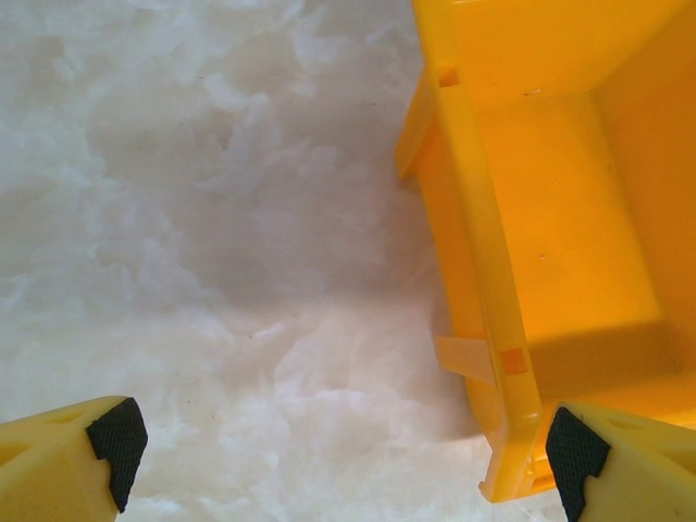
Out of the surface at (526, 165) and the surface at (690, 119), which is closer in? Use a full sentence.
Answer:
The surface at (526, 165) and the surface at (690, 119) differ in depth, and the closer of them is the surface at (690, 119).
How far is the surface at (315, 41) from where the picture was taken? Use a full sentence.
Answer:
In camera coordinates, the surface at (315, 41) has a depth of 222 millimetres.
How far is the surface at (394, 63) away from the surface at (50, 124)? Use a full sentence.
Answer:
The real-world distance between the surface at (394, 63) and the surface at (50, 124) is approximately 176 millimetres.
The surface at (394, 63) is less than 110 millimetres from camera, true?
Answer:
no
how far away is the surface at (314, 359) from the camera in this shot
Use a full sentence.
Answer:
The z-distance from the camera to the surface at (314, 359) is 195 millimetres.
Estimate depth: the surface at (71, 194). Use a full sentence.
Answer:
The photo places the surface at (71, 194) at a depth of 205 millimetres.
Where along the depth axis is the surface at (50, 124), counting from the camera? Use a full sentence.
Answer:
The surface at (50, 124) has a depth from the camera of 210 millimetres.
